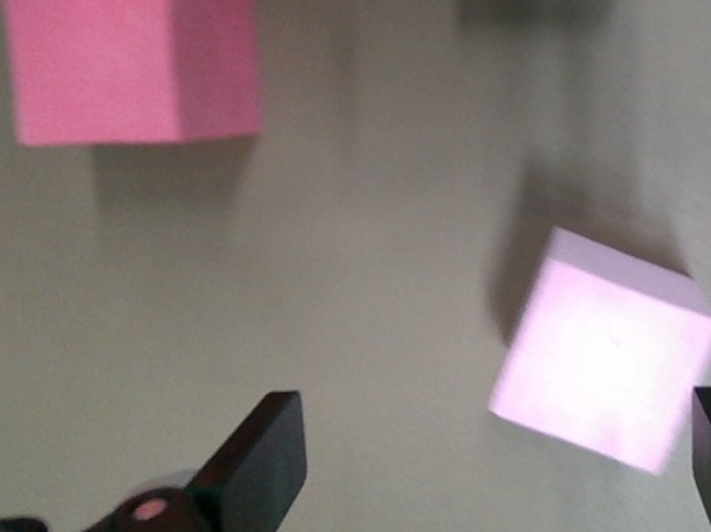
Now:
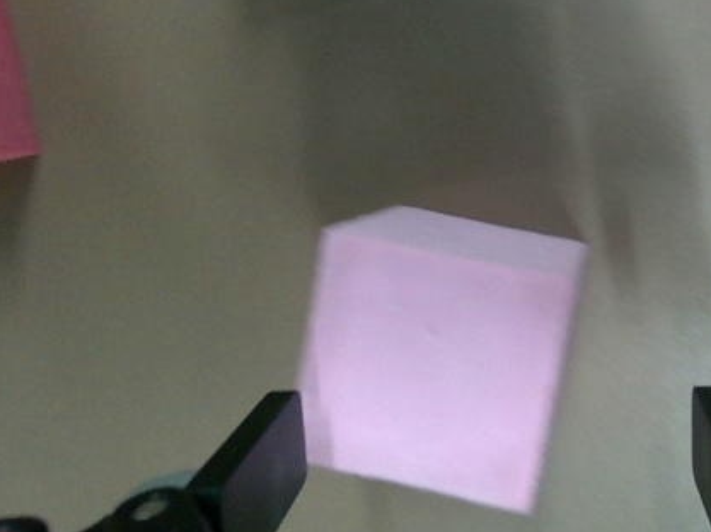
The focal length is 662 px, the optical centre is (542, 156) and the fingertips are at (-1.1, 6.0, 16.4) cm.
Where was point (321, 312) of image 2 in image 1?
[537, 317]
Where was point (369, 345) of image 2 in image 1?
[568, 344]
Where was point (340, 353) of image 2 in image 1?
[546, 347]
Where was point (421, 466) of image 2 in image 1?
[588, 433]
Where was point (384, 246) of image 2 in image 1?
[593, 279]
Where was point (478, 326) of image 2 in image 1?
[649, 344]
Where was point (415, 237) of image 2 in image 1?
[614, 275]
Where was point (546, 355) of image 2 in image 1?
[692, 371]
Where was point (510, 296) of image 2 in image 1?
[675, 328]
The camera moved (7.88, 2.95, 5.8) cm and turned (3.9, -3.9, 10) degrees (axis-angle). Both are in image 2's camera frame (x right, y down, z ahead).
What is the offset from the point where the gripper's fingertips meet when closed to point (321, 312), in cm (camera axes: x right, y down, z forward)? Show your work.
Match in image 1: (537, 317)
Lens distortion: small
Corrected for the turn = (537, 317) rotated by (-3.9, 3.9, -10) degrees = (615, 360)
Shift in x = 615 - 321 = 294 px
Pixels from centre = 615 - 542 = 73 px
Depth = (focal length * move right - pixels from centre * move ahead) / shift = (662 * 7.88 - 73 * 5.8) / 294 = (5216.56 - 423.4) / 294 = 4793.16 / 294 = 16.3 cm
Right of the camera = (x - centre x) * depth / focal length = (321 - 542) * 16.3 / 662 = -5.4 cm
Down from the camera = (y - centre y) * depth / focal length = (312 - 156) * 16.3 / 662 = 3.8 cm
From the fingertips = (right, down, depth) - fingertips = (-5.4, 3.8, 16.3) - (-1.1, 6.0, 16.4) = (-4.3, -2.2, -0.1) cm
Would the fingertips close on that exact spot? no
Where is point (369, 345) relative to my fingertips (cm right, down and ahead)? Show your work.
Match in image 1: (568, 344)
Lens distortion: small
Corrected for the turn = (568, 344) rotated by (-3.9, 3.9, -10) degrees = (651, 383)
Shift in x = 651 - 369 = 282 px
Pixels from centre = 651 - 542 = 109 px
Depth = (focal length * move right - pixels from centre * move ahead) / shift = (662 * 7.88 - 109 * 5.8) / 282 = (5216.56 - 632.2) / 282 = 4584.36 / 282 = 16.3 cm
Right of the camera = (x - centre x) * depth / focal length = (369 - 542) * 16.3 / 662 = -4.3 cm
Down from the camera = (y - centre y) * depth / focal length = (345 - 156) * 16.3 / 662 = 4.7 cm
From the fingertips = (right, down, depth) - fingertips = (-4.3, 4.7, 16.3) - (-1.1, 6.0, 16.4) = (-3.2, -1.3, -0.1) cm
Would the fingertips close on that exact spot? maybe
